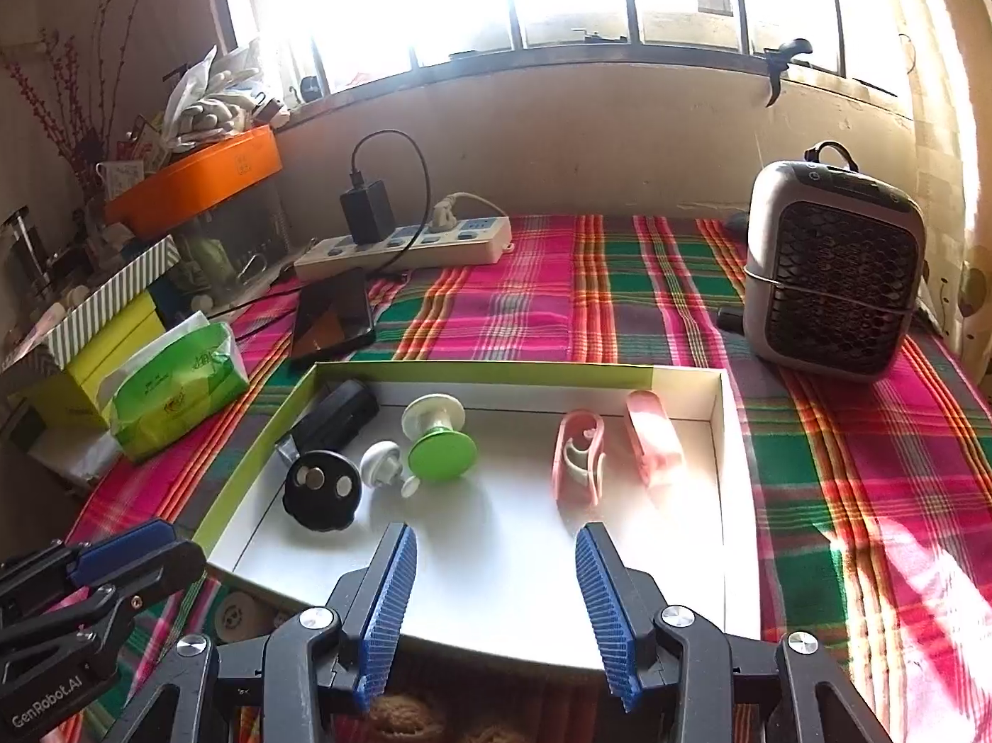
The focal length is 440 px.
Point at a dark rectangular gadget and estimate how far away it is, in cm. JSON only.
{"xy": [336, 417], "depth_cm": 23.6}
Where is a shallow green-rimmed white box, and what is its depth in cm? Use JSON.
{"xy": [496, 372], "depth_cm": 23.2}
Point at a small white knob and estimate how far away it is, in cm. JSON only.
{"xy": [382, 463], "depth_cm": 21.3}
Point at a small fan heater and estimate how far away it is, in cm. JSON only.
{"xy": [832, 268], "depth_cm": 17.8}
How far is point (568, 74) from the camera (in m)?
0.386
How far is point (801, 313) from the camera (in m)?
0.204
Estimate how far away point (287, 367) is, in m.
0.337
